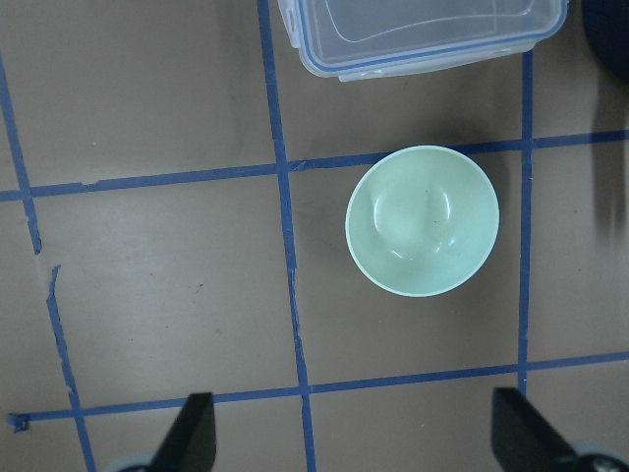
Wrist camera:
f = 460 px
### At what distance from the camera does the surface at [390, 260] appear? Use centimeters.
~45 cm

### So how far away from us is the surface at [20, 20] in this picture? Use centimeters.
~40 cm

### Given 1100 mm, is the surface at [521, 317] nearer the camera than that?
yes

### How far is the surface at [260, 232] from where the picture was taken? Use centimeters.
~46 cm

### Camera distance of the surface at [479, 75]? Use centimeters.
~43 cm

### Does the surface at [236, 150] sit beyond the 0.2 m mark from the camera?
yes

